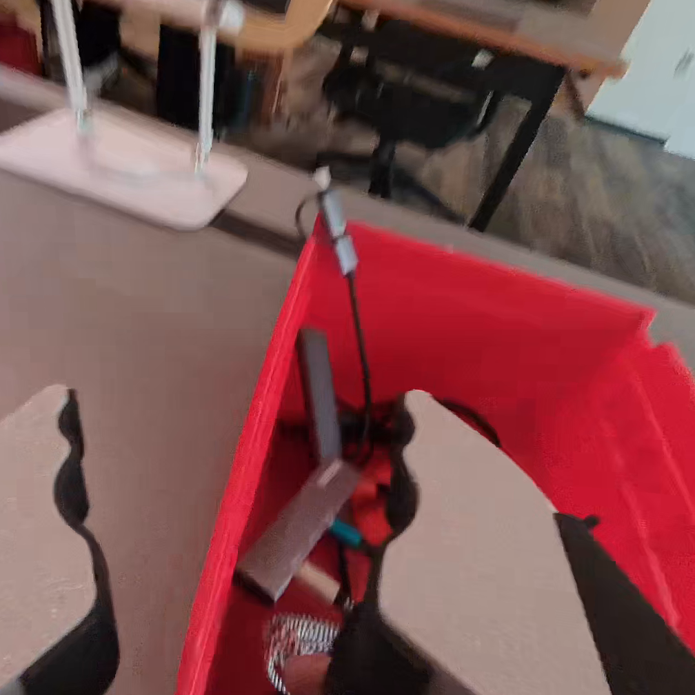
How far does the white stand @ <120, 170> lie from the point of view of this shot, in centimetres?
53.4 cm
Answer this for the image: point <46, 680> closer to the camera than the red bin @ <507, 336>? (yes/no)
Yes
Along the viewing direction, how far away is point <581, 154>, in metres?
3.900 m
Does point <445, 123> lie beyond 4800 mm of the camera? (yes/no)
No
